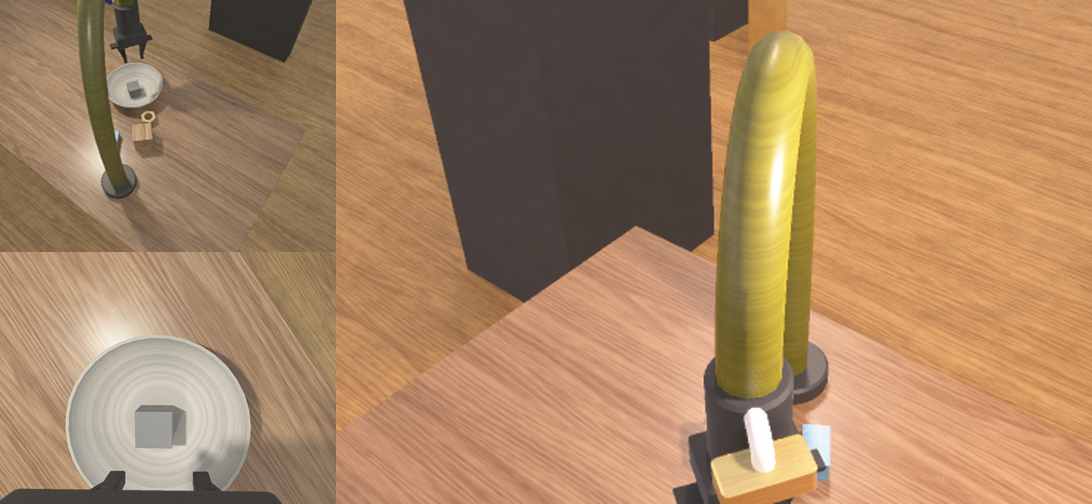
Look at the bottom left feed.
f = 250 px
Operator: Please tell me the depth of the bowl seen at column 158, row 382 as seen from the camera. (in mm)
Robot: 270 mm.
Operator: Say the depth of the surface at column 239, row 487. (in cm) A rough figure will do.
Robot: About 28 cm.
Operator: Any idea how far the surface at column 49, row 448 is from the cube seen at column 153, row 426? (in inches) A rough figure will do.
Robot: I get 5 in.
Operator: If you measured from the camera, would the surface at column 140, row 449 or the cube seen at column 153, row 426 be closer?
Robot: The cube seen at column 153, row 426.
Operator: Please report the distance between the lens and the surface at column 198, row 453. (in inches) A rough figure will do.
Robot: Close to 11 in.
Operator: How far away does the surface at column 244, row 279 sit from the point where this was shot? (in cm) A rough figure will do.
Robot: It's 26 cm away.
